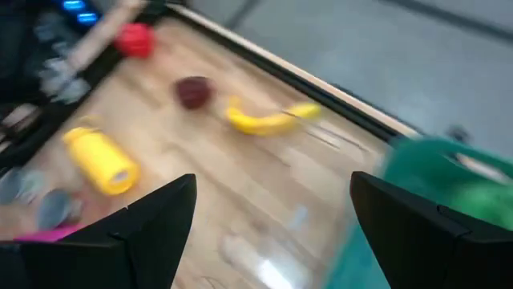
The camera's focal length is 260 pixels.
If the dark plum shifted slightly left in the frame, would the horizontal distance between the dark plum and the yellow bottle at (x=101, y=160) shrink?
yes
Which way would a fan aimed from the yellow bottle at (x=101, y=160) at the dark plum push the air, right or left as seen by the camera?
right
